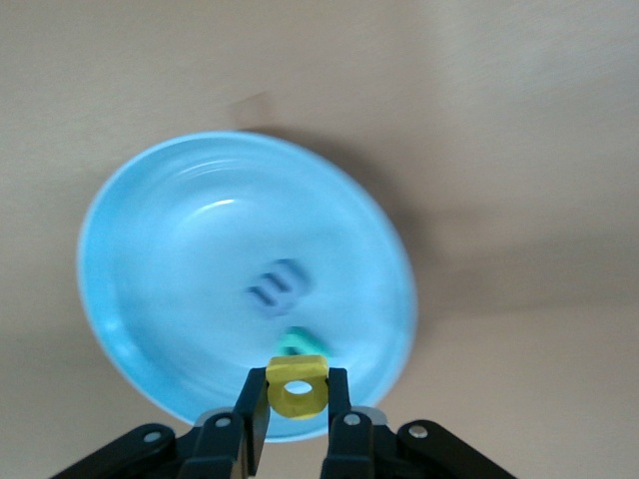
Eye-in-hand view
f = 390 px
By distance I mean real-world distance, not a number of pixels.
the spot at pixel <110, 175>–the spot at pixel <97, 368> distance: 15.2 centimeters
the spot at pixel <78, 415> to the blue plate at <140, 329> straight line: 12.5 centimeters
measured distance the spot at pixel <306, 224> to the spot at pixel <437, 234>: 7.4 centimeters
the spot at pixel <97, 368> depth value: 28.9 centimeters
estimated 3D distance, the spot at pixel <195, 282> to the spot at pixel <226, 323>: 3.3 centimeters
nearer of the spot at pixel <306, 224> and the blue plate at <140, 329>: the spot at pixel <306, 224>
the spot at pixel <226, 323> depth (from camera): 25.1 centimeters
